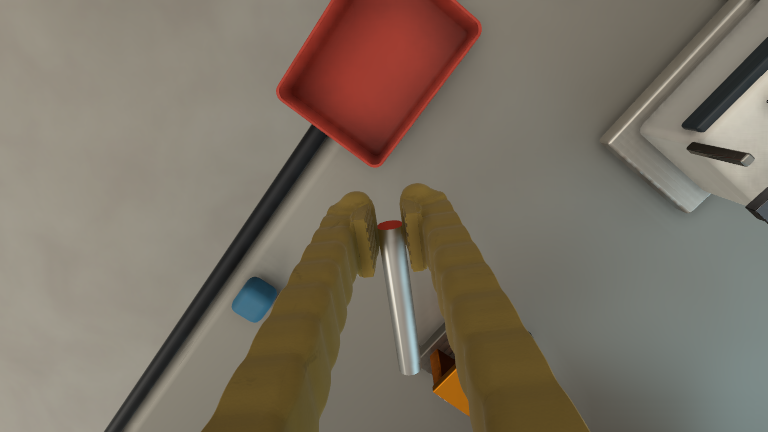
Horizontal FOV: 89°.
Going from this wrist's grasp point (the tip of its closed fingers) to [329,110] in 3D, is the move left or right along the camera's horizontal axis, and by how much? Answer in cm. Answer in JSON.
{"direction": "left", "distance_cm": 6.1}

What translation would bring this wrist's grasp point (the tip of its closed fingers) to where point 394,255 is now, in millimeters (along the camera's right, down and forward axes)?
(3, 19, -1)

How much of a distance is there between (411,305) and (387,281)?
0.023 meters

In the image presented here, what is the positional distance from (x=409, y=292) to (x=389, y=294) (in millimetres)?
12

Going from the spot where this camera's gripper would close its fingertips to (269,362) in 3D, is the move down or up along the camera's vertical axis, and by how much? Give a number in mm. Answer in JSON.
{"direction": "down", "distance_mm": 34}

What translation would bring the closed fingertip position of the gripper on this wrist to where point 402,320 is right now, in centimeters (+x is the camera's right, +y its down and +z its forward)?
(0.8, 6.1, 1.4)

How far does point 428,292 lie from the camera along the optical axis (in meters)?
0.489

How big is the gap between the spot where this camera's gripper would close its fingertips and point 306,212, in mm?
242

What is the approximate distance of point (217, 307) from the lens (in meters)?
0.503

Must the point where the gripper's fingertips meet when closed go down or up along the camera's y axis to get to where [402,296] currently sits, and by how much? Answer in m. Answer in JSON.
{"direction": "down", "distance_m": 0.045}

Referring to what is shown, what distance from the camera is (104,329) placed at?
1522mm

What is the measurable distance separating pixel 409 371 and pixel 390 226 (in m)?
0.101

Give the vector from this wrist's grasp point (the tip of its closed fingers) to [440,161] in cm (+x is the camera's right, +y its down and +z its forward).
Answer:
(5.9, -6.5, 20.1)

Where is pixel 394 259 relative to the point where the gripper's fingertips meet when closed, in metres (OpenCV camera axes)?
(0.003, 0.021, 0.000)

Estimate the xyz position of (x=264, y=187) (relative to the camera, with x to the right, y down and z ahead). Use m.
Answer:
(-0.403, -0.096, 1.328)

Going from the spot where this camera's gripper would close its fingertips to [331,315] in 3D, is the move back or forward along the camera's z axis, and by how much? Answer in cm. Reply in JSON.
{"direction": "back", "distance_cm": 9.7}

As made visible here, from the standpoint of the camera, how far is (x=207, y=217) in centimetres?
136.6

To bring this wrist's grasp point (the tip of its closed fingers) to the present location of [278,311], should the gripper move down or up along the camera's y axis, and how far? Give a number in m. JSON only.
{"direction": "down", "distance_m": 0.027}

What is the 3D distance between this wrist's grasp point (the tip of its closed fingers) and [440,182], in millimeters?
222

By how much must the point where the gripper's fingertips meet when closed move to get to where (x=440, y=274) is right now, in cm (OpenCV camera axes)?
(1.7, 1.7, -8.9)
